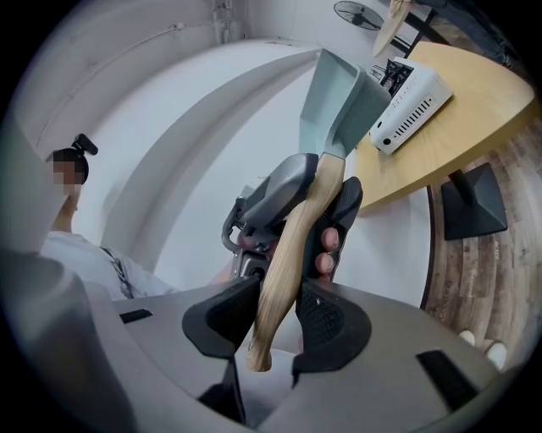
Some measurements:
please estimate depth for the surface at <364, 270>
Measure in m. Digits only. 0.355
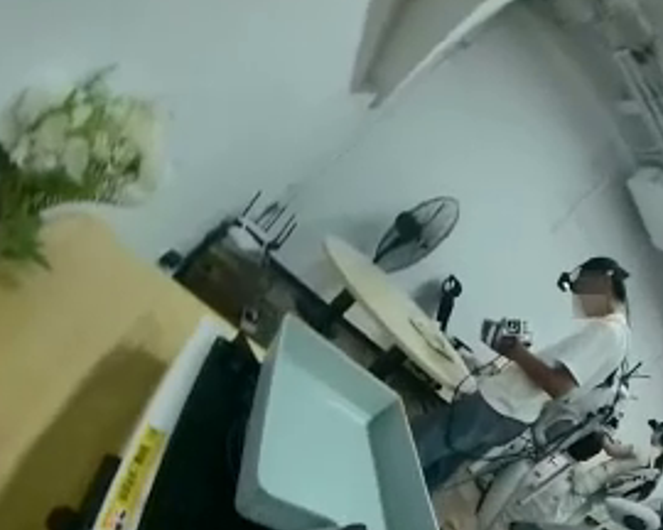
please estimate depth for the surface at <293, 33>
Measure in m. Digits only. 0.652
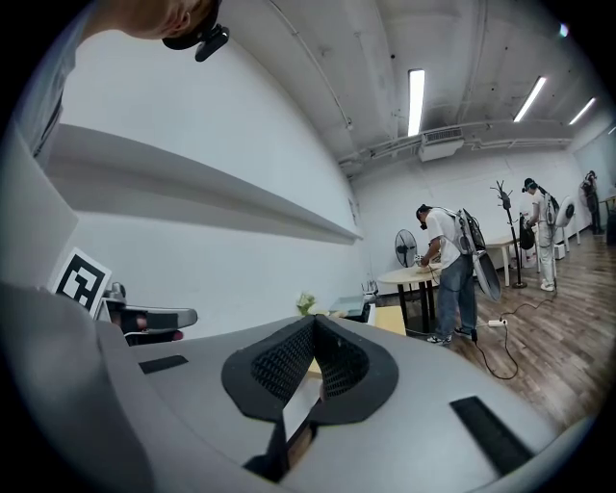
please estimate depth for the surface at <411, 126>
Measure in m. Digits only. 1.621
